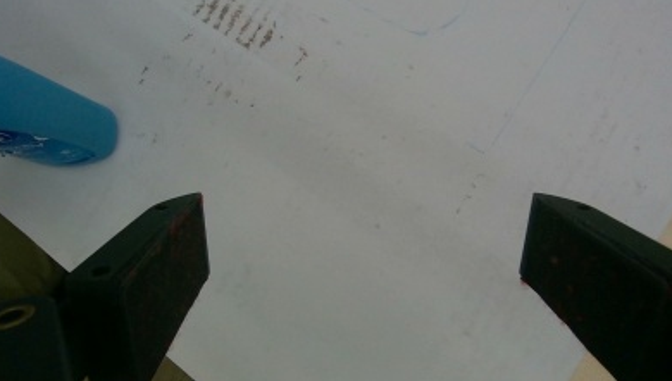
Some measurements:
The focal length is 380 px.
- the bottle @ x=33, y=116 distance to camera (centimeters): 27.9
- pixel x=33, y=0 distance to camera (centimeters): 39.1
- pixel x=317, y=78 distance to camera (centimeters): 35.2
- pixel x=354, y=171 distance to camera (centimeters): 33.6
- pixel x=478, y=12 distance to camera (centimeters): 34.8
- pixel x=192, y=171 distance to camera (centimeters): 34.9
